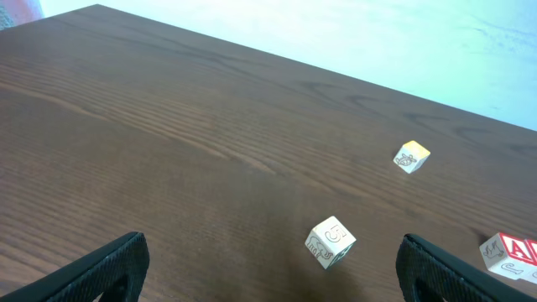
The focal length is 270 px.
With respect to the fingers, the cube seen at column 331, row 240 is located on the right.
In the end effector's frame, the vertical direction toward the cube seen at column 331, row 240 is down.
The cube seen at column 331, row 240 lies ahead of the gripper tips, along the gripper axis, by 10.9 centimeters.
